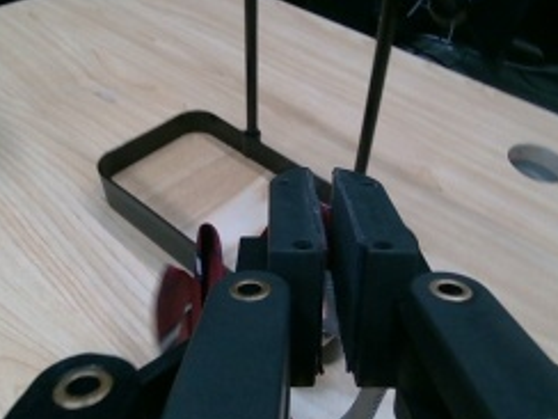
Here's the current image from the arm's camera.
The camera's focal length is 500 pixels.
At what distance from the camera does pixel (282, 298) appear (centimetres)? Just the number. 7.0
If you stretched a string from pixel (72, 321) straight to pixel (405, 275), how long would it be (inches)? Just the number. 9.7
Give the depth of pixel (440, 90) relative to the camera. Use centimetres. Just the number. 47.4
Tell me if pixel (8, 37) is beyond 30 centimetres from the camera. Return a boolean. true
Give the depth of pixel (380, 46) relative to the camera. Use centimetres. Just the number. 24.3
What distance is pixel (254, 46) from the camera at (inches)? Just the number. 12.0
